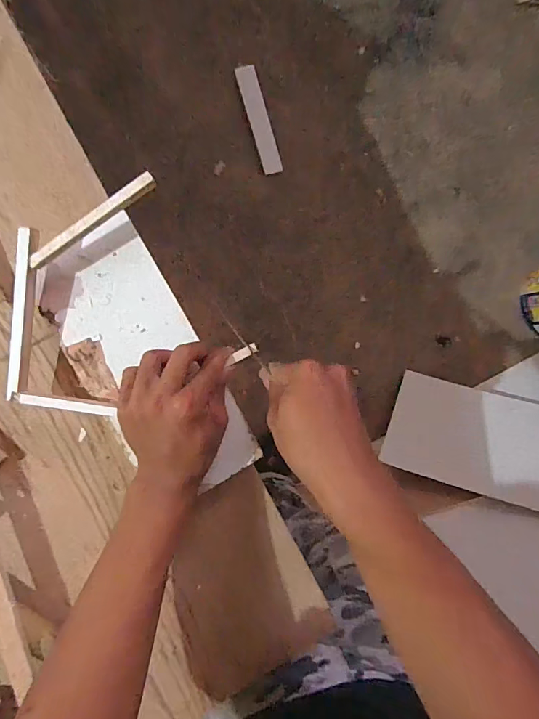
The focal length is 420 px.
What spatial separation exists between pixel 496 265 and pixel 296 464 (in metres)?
1.27

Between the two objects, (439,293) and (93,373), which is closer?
(93,373)

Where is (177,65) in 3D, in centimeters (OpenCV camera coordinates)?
(-26.0, -83.2, 118.8)

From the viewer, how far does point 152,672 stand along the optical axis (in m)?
0.44

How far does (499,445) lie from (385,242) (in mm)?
657

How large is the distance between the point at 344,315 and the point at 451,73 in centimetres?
77.0

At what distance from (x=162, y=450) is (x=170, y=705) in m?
0.30

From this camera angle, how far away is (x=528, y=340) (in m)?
1.31

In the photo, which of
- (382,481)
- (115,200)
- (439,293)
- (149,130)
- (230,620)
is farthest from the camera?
(439,293)

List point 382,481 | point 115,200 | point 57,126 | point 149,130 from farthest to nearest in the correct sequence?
point 149,130 → point 57,126 → point 115,200 → point 382,481

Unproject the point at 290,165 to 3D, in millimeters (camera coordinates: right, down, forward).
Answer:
(62, -558, 1212)

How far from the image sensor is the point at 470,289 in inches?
52.69

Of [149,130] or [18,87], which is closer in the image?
[18,87]

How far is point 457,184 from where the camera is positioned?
1.29m

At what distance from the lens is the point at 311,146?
1.23 metres

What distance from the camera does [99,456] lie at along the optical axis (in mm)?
430

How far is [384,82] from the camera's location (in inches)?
48.04

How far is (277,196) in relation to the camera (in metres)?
1.20

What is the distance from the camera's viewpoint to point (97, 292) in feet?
1.34

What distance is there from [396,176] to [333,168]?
7.89 inches

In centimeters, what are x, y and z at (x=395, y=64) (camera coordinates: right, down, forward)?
(36.6, -85.8, 122.1)

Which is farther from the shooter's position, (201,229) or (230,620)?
(201,229)

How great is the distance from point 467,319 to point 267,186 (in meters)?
0.71
